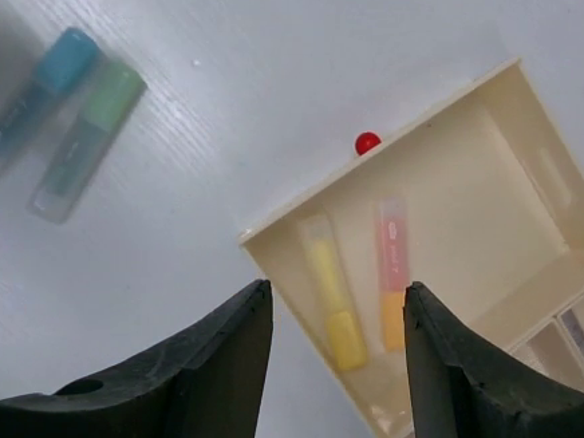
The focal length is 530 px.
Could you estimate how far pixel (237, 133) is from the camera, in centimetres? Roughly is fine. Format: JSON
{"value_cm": 39}
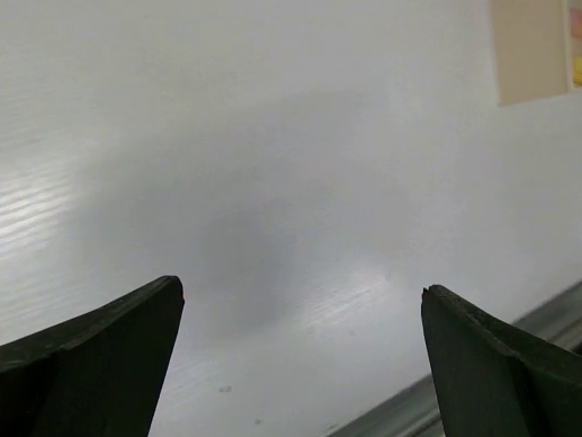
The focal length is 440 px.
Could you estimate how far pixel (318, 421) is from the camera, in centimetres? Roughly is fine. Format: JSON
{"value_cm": 36}
